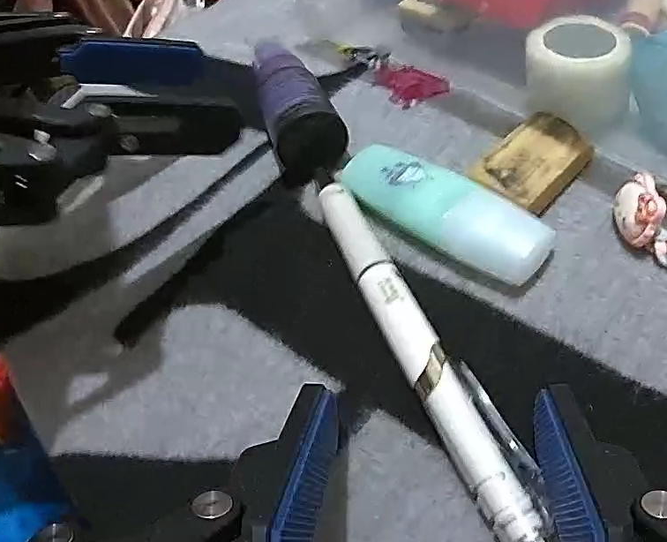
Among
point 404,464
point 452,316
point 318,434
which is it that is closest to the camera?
point 318,434

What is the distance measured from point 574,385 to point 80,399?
153mm

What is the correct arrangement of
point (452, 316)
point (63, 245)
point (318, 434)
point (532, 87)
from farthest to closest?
point (63, 245) → point (532, 87) → point (452, 316) → point (318, 434)

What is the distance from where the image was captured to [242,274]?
178 mm

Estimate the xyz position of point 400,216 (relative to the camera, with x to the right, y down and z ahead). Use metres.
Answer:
(0.020, -0.016, 0.160)

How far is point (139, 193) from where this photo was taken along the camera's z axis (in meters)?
0.22

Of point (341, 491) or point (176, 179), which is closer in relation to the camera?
point (341, 491)

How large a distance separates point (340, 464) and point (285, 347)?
1.55 inches

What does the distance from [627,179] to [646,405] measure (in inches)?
3.08

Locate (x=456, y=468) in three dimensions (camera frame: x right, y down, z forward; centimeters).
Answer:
(2.8, 4.7, 12.1)

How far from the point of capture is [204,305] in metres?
0.17

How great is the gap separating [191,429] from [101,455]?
34 millimetres

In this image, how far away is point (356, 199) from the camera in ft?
0.57

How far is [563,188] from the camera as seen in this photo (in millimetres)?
161

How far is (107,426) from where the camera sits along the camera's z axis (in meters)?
0.16

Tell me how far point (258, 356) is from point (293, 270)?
31 mm

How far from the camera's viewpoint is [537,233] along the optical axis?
140 mm

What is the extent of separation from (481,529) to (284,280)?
9.5 cm

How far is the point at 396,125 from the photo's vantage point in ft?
0.66

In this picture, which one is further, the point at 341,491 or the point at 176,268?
the point at 176,268

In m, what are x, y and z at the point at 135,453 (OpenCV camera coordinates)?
(-0.061, 0.053, 0.149)

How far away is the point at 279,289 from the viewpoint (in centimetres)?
16.9
